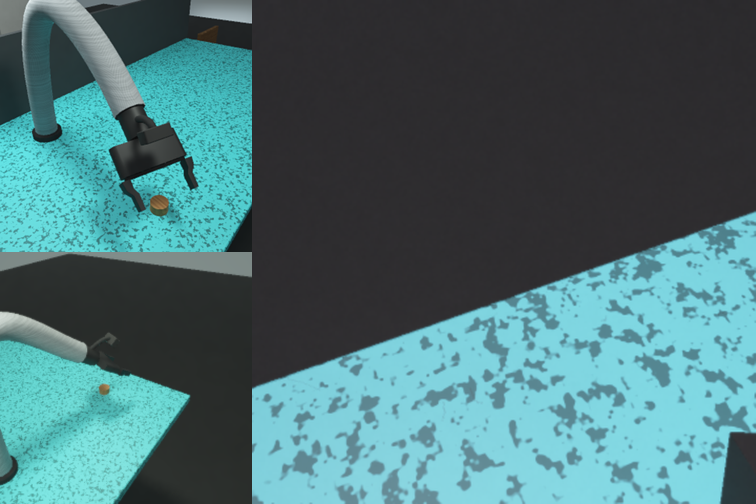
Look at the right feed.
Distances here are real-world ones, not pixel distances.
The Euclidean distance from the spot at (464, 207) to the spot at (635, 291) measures 3 feet.
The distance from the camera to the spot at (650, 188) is 4 feet.
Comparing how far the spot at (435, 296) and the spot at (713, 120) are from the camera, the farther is the spot at (713, 120).
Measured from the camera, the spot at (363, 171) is 4 feet away.
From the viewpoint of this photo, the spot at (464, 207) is 4 feet away.
